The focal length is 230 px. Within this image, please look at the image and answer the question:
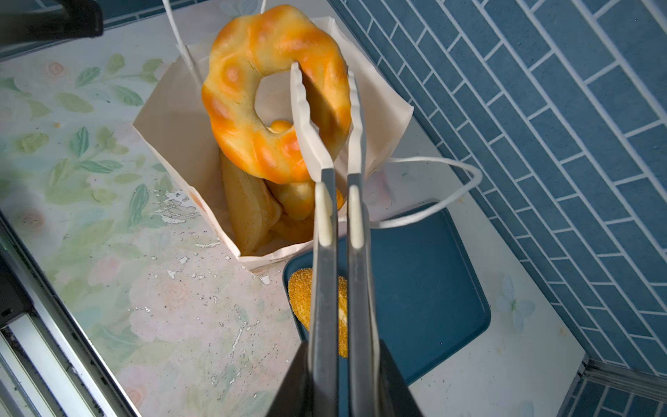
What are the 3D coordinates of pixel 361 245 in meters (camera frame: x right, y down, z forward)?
(0.008, 0.009, 0.084)

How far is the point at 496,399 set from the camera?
48.1 centimetres

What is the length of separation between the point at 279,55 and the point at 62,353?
46.8 centimetres

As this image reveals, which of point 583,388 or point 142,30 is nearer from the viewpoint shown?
point 142,30

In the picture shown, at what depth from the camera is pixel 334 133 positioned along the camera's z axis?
0.150 meters

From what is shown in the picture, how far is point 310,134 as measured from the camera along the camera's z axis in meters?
0.119

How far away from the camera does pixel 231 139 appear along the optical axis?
6.18 inches

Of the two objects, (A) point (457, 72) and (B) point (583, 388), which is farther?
(B) point (583, 388)

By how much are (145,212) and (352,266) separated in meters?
0.437

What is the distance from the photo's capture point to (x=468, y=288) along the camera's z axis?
515mm

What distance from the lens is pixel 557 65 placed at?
0.349 metres

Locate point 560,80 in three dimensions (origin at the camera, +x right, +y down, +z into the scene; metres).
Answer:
(0.334, -0.197, 0.356)

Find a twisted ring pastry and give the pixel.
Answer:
(246, 108)

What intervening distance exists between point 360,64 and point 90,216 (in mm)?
444

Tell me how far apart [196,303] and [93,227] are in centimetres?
18.6

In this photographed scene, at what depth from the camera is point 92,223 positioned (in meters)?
0.357

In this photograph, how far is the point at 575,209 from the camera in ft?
1.426
